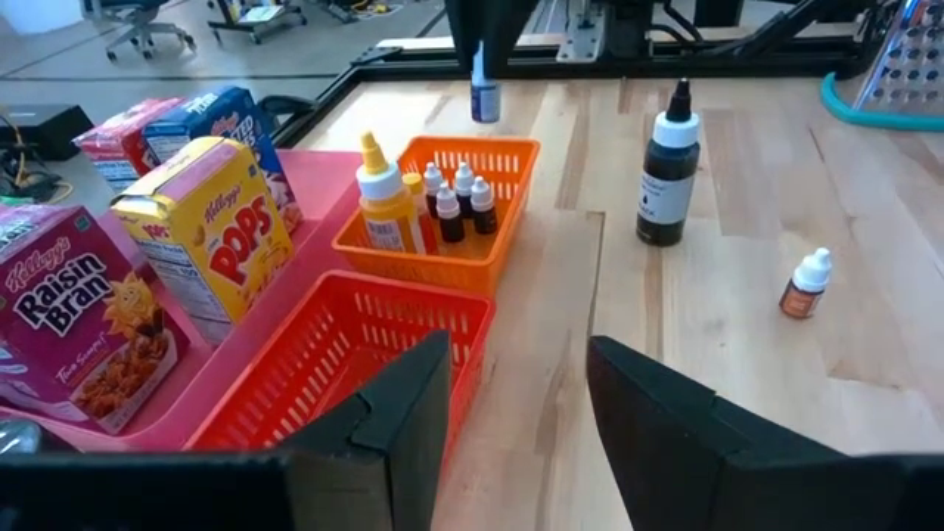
Input: Reading the photo as a north-up map, which of the dropper bottle located at (806,283) or the black bottle located at (667,170) would you reach first when walking in from its northern edge?
Output: the black bottle
Input: Which way should the camera pan to push the black bottle located at (667,170) out of the frame as quickly as possible: left or right?
Output: left
